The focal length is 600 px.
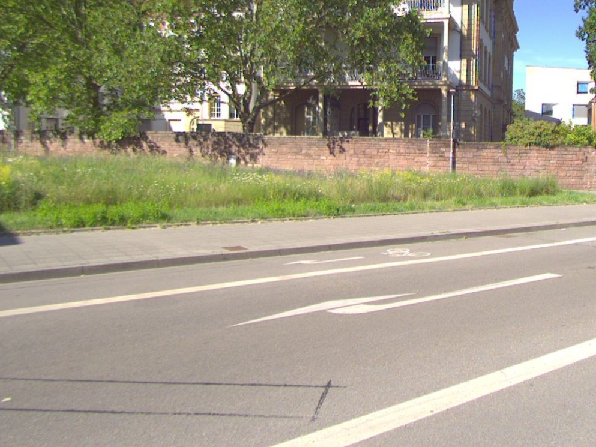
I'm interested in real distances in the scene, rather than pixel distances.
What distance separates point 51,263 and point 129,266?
3.17ft

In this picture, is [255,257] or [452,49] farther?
[452,49]

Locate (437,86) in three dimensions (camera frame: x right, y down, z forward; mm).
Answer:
(9942, -9344, 40981)

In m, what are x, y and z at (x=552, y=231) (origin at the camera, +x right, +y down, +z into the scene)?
(5.85, 0.23, 13.10)

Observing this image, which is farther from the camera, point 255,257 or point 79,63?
point 79,63

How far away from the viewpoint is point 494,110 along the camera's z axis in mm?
50018

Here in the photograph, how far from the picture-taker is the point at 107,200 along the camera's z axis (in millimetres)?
13459

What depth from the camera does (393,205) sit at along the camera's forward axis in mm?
15496

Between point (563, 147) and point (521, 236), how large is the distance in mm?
18569

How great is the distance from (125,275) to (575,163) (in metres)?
25.9

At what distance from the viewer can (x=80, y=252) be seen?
947cm

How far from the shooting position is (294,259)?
9.65 metres

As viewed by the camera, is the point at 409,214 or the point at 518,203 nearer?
the point at 409,214

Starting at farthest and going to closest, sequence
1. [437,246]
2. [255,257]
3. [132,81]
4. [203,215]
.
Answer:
[132,81], [203,215], [437,246], [255,257]

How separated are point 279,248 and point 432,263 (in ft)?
8.65

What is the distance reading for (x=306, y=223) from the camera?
13.0 meters

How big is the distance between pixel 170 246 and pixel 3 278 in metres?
2.47

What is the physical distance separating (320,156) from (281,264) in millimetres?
22639

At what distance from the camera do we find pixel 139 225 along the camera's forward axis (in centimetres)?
1193

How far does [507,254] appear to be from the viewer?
32.3ft

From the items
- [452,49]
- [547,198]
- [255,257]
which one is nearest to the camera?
[255,257]

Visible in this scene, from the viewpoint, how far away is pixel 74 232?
11.2 m

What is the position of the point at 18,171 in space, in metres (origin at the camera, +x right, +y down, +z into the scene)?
(-6.43, -1.21, 15.14)
